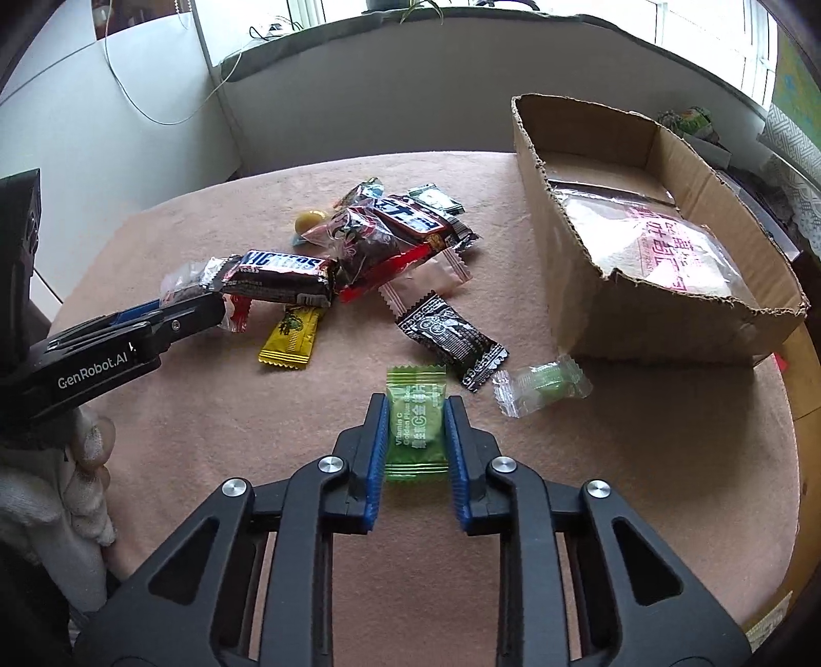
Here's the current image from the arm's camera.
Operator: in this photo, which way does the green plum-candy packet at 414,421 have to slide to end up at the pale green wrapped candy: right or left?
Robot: Right.
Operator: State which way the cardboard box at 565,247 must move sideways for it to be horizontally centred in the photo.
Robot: Left.
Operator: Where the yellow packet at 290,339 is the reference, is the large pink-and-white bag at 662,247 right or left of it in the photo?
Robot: Right.
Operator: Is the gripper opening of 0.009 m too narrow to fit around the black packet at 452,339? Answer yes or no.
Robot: Yes.
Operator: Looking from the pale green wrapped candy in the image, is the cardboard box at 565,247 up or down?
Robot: Up.
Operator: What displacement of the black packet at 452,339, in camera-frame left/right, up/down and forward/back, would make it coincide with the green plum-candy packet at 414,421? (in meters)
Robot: Left 0.018 m / down 0.030 m / back 0.030 m.
